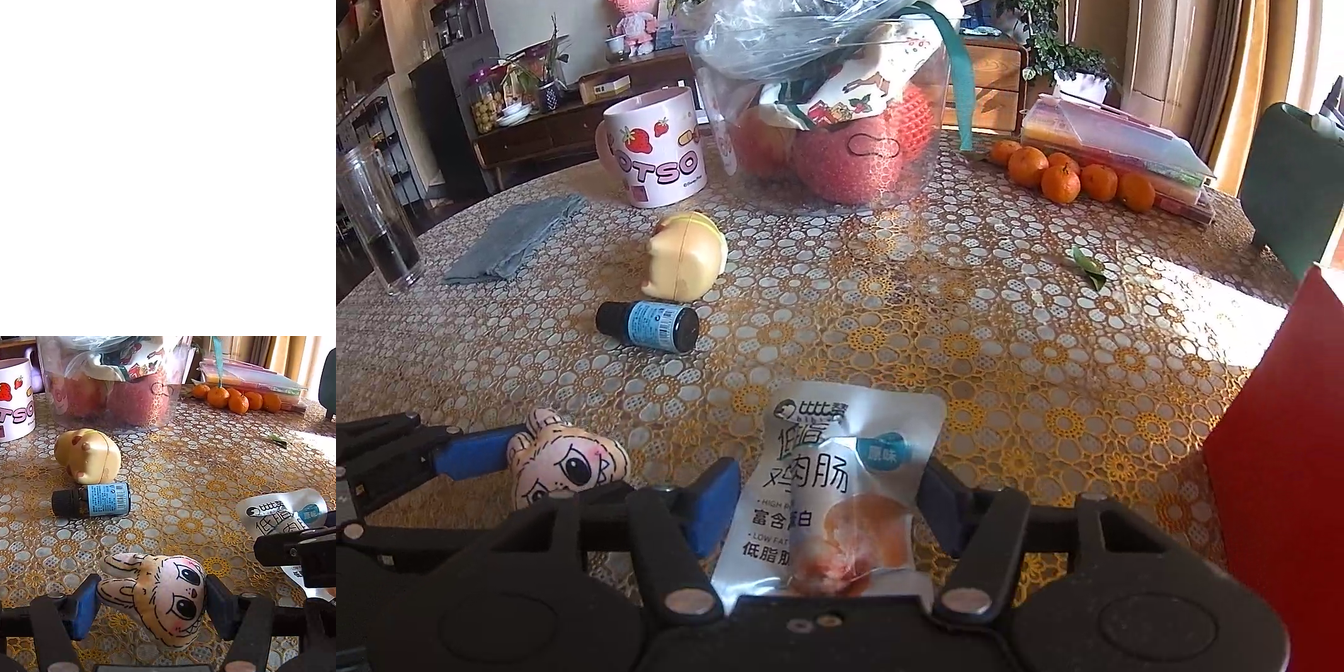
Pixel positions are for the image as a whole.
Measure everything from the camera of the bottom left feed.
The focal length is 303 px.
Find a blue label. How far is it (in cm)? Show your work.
Location: (91, 500)
Edges: (88, 501), (128, 498)
Size in the image = sqrt((128 - 88)^2 + (501 - 498)^2) = 40 px
Physical size: about 3.0 cm
Distance = focal length * physical size / size in the image = 303 * 3.0 / 40 = 22.7 cm
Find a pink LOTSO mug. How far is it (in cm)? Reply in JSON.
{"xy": [2, 400], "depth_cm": 30.6}
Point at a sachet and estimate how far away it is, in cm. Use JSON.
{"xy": [281, 510], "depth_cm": 19.5}
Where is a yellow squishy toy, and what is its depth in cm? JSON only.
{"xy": [87, 459], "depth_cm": 23.7}
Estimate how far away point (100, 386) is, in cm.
33.6
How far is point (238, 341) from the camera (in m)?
1.474
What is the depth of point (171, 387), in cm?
37.4
